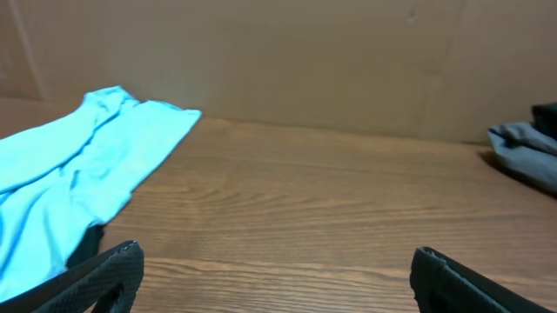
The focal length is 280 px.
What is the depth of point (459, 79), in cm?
60.6
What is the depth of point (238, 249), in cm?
31.0
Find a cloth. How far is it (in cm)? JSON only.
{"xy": [76, 162], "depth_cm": 38.1}
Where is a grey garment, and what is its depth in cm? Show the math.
Location: (525, 148)
Endpoints: (515, 172), (541, 133)
Apparent size = √((541 − 515)² + (172 − 133)²) = 47 px
True size ≈ 8.6 cm
Distance = focal length × true size ÷ apparent size = 280 × 8.6 ÷ 47 = 51.2 cm
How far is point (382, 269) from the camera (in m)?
0.312
